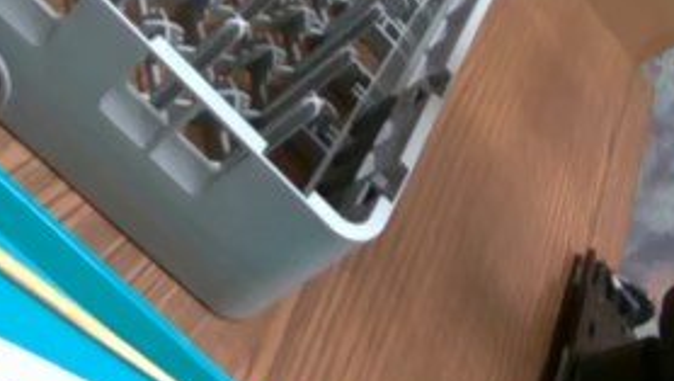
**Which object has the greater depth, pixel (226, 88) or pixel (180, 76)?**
pixel (226, 88)

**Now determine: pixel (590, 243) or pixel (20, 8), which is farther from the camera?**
pixel (590, 243)

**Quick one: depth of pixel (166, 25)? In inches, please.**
about 17.0 inches

